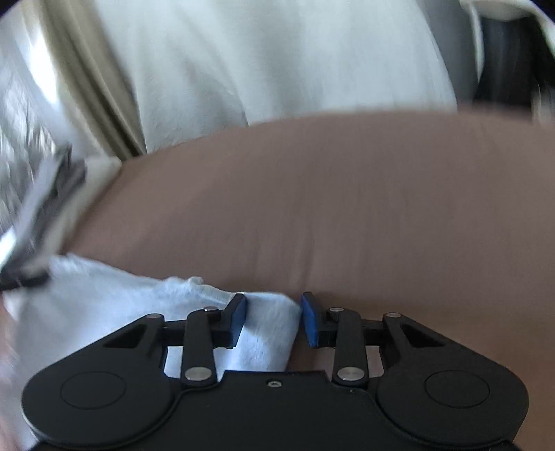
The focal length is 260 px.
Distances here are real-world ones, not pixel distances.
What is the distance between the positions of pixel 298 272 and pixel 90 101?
1057mm

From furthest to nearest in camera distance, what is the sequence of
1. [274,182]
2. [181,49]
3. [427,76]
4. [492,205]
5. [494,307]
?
[181,49]
[427,76]
[274,182]
[492,205]
[494,307]

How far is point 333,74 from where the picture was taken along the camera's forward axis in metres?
0.435

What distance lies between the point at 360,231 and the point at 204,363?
0.564 feet

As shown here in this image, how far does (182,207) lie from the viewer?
11.35 inches

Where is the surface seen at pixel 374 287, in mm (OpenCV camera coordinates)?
(68, 30, 168)

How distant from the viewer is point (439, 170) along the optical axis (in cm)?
22.6

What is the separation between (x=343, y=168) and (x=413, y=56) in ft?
1.180

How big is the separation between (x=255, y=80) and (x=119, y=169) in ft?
1.075

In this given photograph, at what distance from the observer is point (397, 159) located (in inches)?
9.97

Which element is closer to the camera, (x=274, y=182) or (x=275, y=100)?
(x=274, y=182)

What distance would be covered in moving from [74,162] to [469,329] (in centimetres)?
55.5

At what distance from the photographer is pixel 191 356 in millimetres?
65

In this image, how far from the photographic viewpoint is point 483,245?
16.1 cm

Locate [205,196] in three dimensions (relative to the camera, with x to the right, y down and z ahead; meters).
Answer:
(-0.081, -0.054, 0.292)

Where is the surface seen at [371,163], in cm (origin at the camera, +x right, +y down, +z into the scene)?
(10.5, -8.7, 26.0)

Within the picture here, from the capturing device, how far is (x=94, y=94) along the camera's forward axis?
0.717 metres

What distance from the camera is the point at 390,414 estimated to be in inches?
1.65

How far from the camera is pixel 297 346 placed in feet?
0.436

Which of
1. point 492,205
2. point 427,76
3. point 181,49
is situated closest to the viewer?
point 492,205

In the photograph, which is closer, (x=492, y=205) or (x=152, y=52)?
(x=492, y=205)

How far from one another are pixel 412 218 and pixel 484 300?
94mm

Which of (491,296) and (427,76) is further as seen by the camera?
(427,76)
